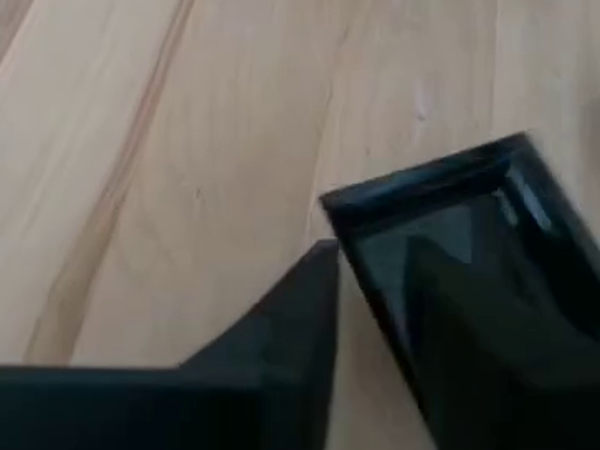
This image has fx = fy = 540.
Sideways, where's the carried plate seen at (x=495, y=247) compared to the fingertips?
3.0 cm to the right
Need depth of the carried plate seen at (x=495, y=247) from the camera.
12.2 cm
